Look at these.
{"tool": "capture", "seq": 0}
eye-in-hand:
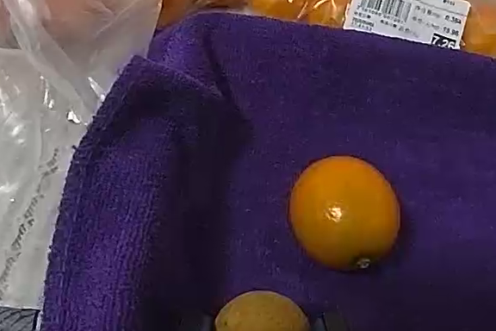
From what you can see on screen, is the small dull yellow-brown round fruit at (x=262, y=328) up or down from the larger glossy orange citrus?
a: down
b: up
a
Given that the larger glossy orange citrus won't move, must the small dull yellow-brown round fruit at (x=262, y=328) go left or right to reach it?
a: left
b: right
b
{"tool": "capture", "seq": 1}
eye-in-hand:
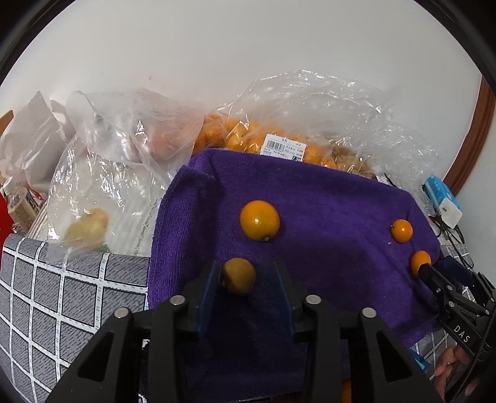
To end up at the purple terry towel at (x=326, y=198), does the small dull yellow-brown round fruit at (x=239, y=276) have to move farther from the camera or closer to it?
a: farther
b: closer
a
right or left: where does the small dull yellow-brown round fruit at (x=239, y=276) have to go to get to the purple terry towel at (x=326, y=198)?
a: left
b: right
b
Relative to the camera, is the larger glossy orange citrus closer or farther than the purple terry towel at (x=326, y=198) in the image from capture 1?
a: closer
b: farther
a
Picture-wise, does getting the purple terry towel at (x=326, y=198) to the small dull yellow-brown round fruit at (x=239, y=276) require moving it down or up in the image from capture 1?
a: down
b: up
a
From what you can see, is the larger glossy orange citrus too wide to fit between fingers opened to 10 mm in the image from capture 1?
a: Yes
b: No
a
